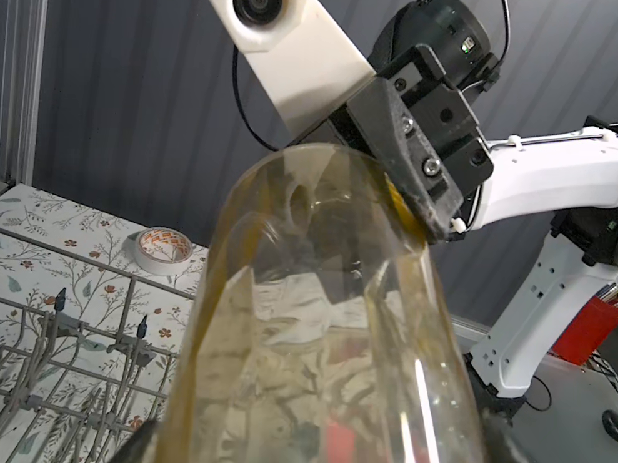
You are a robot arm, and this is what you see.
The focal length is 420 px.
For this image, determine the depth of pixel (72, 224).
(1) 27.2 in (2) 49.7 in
1
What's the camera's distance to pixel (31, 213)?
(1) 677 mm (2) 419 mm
1
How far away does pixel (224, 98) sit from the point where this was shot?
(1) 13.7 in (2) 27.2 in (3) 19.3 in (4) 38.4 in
2
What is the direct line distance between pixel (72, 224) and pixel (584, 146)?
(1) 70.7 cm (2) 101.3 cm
1
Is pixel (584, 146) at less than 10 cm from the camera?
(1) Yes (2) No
2
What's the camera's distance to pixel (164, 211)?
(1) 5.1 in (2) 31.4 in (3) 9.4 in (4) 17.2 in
2
